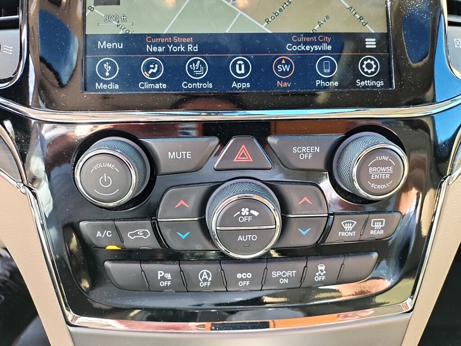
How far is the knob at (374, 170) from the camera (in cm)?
18.7
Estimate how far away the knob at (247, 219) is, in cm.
18.9
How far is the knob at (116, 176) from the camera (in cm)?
17.9
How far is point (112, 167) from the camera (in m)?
0.17
